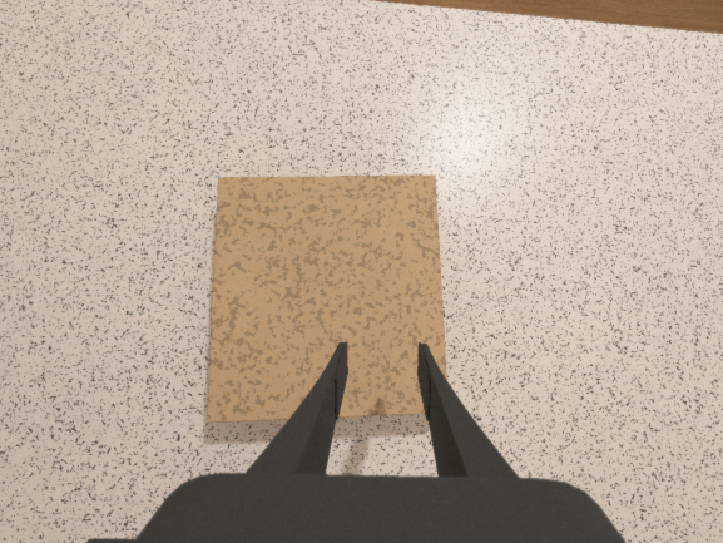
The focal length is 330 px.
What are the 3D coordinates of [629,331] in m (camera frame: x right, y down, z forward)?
(0.180, 0.040, 0.210)

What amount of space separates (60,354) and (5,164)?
13.4 centimetres

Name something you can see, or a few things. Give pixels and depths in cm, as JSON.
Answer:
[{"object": "box", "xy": [323, 292], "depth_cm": 19.2}]

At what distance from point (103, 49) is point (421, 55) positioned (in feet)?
0.752

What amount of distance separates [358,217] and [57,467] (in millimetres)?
231

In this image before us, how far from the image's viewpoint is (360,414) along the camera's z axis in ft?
0.596

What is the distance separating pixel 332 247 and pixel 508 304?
12.2 cm

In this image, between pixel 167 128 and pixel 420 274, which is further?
pixel 167 128

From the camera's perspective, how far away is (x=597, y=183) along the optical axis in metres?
0.225

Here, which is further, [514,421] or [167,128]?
[167,128]

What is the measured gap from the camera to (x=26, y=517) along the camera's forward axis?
0.203 meters

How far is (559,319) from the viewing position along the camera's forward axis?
21.2cm

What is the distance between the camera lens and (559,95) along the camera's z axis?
23.5cm

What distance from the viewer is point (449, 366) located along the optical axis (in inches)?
8.23

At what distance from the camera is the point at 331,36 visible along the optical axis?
0.245m

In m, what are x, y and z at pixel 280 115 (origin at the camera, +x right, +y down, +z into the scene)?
(-0.057, -0.110, 0.236)

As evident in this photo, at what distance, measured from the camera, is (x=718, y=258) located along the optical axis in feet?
0.706
